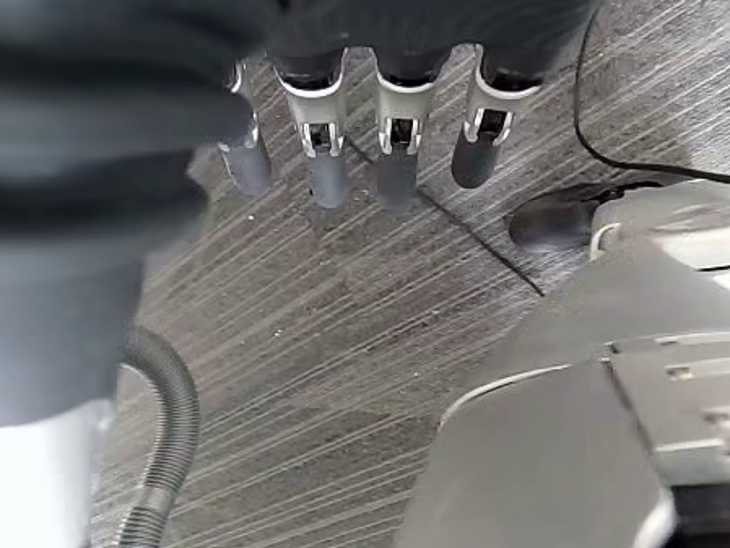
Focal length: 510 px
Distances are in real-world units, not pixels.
Please give distance of pixel (577, 509) from pixel (119, 451). It's about 1012 millimeters.
How far is pixel (659, 378) from where the picture was taken? That's 162 millimeters.
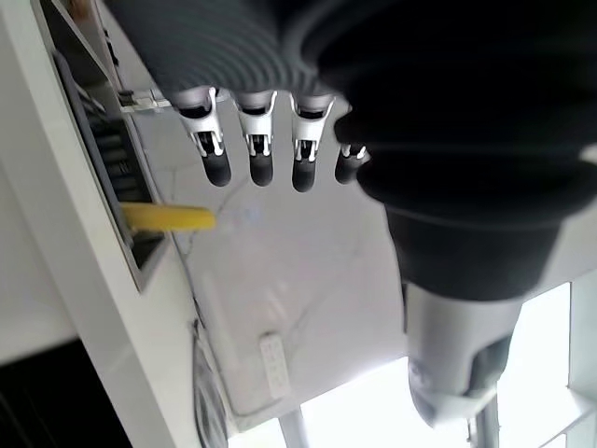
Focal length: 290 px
Please give distance of pixel (304, 295) from pixel (291, 315). It's about 75 millimeters.
How far is pixel (94, 301) from where the picture was taken? That's 263 millimeters.
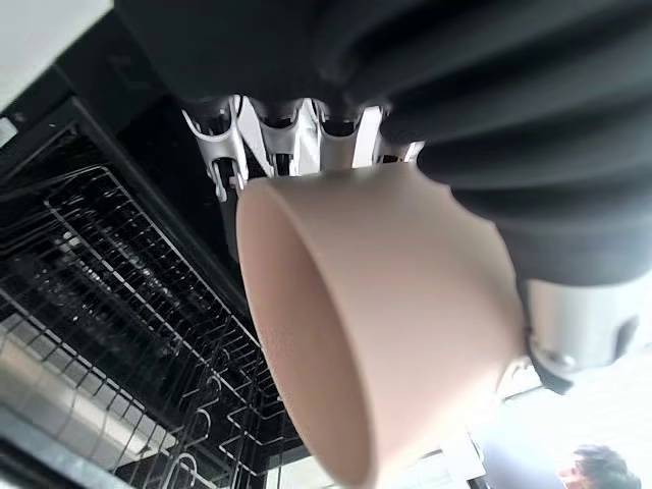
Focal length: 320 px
Please give distance of pixel (330, 410) from pixel (322, 48). It's about 124 millimeters.
How far is pixel (330, 410) from where the picture was taken? That's 132 millimeters.
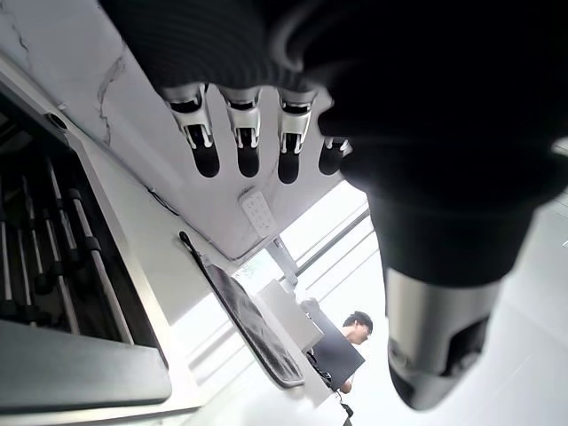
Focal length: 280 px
Please give distance of pixel (477, 323) from pixel (51, 62). It's about 598 millimeters.
How far is pixel (28, 72) from where the picture was taken? That's 401 millimeters.
